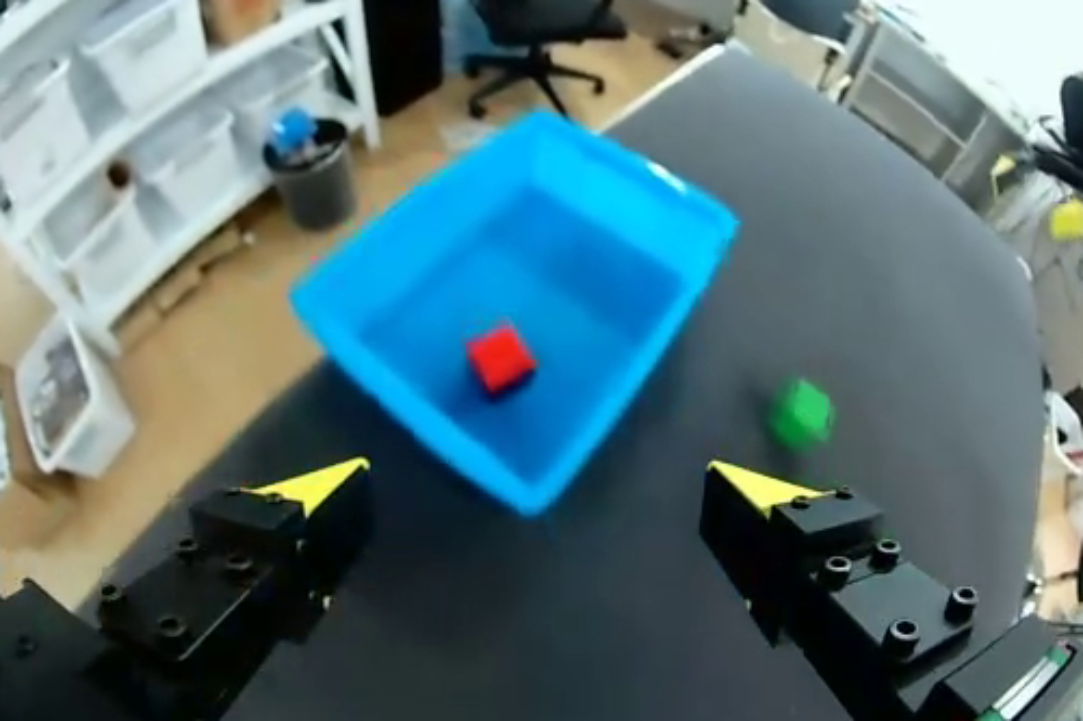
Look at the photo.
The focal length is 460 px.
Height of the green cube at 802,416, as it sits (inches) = 1.1
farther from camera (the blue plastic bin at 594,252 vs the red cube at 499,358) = blue plastic bin
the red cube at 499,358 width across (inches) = 1.3
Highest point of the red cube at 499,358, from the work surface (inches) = 1.3
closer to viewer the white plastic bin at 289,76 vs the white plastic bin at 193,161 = white plastic bin at 193,161
